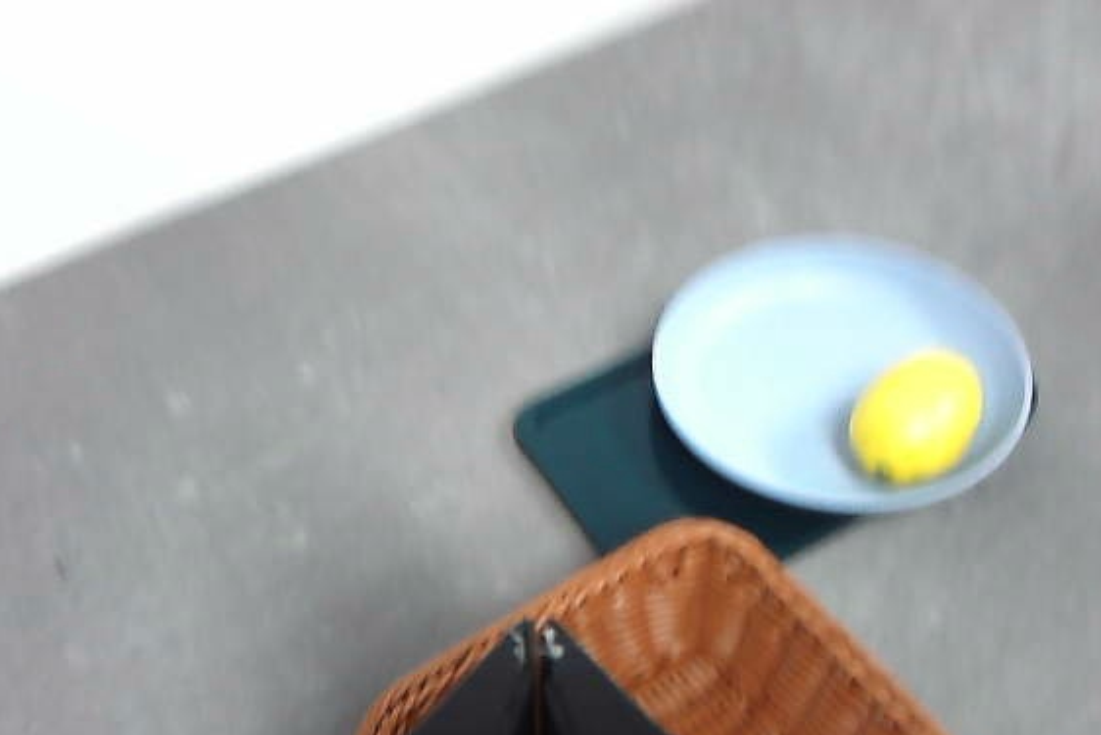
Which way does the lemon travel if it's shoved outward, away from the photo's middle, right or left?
Right.
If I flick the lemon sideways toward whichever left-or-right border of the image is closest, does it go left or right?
Right.
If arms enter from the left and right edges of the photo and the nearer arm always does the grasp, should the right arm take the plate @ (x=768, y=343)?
Yes.
